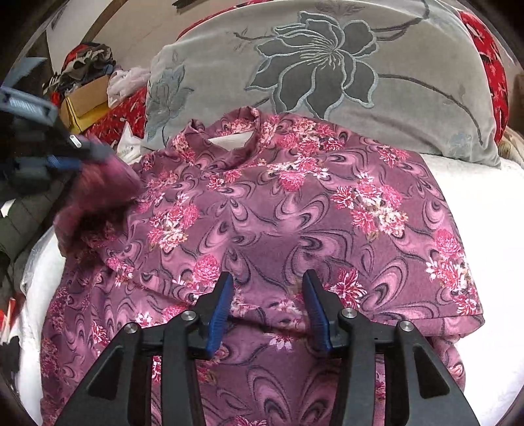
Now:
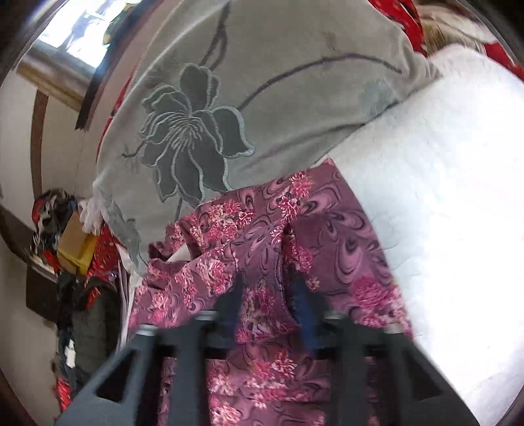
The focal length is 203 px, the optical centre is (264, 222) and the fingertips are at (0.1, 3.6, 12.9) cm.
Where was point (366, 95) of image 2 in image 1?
[457, 138]
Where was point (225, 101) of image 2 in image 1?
[371, 63]
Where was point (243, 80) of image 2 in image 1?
[394, 63]
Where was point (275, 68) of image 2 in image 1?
[420, 75]
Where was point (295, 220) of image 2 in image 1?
[391, 167]
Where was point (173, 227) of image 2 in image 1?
[243, 112]
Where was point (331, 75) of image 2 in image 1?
[447, 108]
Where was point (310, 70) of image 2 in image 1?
[439, 95]
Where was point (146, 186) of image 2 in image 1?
[241, 68]
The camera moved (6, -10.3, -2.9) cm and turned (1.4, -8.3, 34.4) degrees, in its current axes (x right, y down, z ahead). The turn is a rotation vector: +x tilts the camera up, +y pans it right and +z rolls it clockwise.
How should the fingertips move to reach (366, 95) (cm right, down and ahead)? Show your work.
Same point in image 1: (457, 138)
Lens distortion: too large to triangulate
Depth ≈ 15.0 cm
Right of the camera ≈ 9.9 cm
Down from the camera ≈ -12.3 cm
From the fingertips = (right, down, depth) - fingertips = (9.9, -12.3, 15.0) - (0.1, 3.6, 12.9) = (9.8, -15.9, 2.1) cm
Between the fingers? no
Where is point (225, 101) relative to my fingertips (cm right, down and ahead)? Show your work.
Same point in image 1: (371, 63)
Lens distortion: too large to triangulate
Depth ≈ 17.5 cm
Right of the camera ≈ -3.9 cm
Down from the camera ≈ -12.1 cm
From the fingertips = (right, down, depth) - fingertips = (-3.9, -12.1, 17.5) - (0.1, 3.6, 12.9) = (-4.0, -15.7, 4.6) cm
Between the fingers? no
